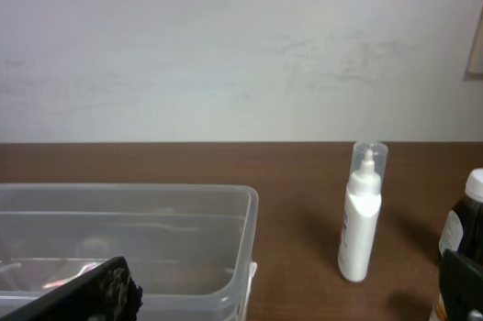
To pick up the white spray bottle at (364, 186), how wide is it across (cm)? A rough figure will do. 3
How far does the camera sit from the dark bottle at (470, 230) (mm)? 282
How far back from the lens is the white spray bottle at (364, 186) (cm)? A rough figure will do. 26
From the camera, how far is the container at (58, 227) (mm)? 317
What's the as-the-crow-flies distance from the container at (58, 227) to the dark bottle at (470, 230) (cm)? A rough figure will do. 42
